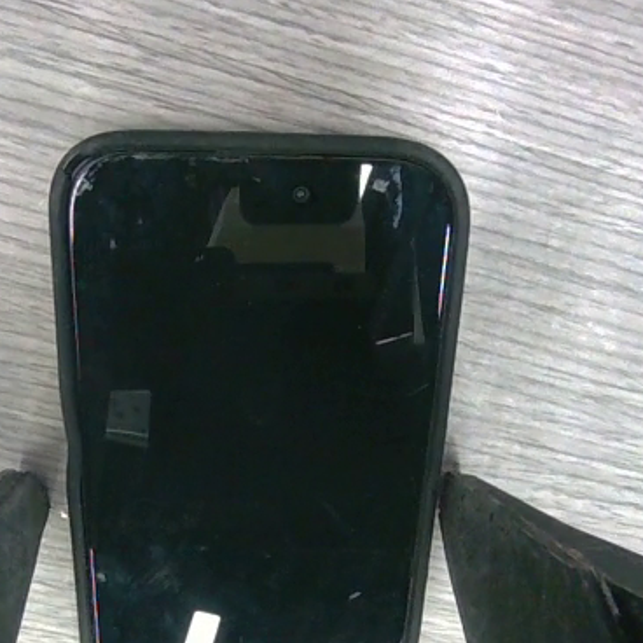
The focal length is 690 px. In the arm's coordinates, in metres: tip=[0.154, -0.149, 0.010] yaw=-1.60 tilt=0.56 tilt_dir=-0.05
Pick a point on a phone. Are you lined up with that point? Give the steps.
Phone: at (259, 283)
Going straight down, the gripper lands at: (239, 493)
Offset right in the image ≈ 0.004 m
Offset up in the image ≈ 0.046 m
Image right, in the arm's axes = (cos(yaw), sin(yaw)) = (cos(-1.60), sin(-1.60)) = (-0.029, -1.000)
Image up, in the arm's axes = (-sin(yaw), cos(yaw)) = (1.000, -0.029)
Move = offset right * image right + offset up * image up = 0.004 * (-0.029, -1.000) + 0.046 * (1.000, -0.029) = (0.046, -0.005) m
Goal = tip + move = (0.154, -0.149) + (0.046, -0.005) = (0.200, -0.154) m
Length of the move = sqrt(0.046^2 + (-0.005)^2) = 0.046 m
Lined up (within 0.02 m)? 0.046 >= 0.02, so no
